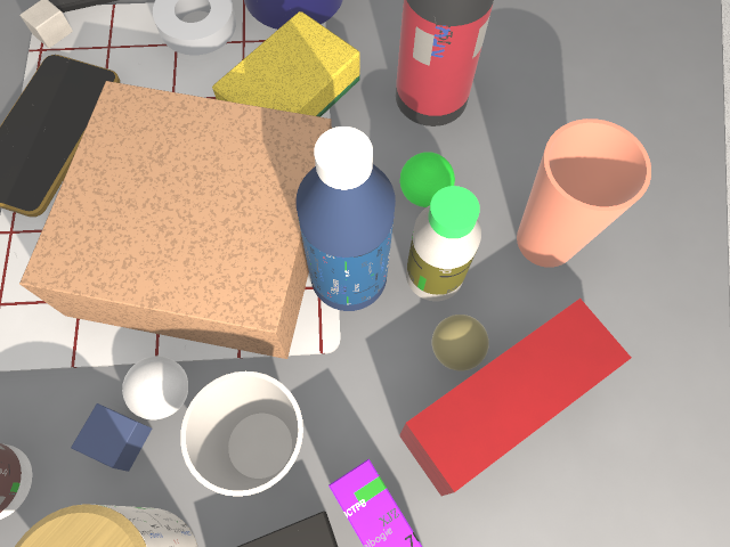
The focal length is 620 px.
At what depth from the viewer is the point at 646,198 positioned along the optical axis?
507 millimetres

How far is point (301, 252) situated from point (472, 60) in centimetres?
19.6

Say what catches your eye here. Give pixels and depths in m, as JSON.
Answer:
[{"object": "bottle", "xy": [346, 220], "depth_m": 0.342}, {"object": "block", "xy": [46, 23], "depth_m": 0.535}, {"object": "cup", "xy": [242, 433], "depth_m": 0.431}]

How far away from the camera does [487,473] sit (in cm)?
42.7

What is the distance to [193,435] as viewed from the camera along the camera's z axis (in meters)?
0.37

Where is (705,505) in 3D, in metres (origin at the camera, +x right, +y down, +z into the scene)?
(0.230, 0.157, 0.421)

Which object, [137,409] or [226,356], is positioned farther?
[226,356]

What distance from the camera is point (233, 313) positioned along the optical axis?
1.287 feet

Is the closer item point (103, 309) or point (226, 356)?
point (103, 309)

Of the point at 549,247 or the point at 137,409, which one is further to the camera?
the point at 549,247

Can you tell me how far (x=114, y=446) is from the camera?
0.40 meters

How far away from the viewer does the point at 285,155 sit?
43.5 centimetres

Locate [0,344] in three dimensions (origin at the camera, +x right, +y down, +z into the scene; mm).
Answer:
(-266, 52, 454)

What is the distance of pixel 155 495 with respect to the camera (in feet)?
1.38

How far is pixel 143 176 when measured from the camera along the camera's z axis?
1.405 feet

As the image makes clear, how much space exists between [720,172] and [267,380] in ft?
1.34

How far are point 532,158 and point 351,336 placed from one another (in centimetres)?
21.4

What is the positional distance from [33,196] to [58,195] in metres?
0.09
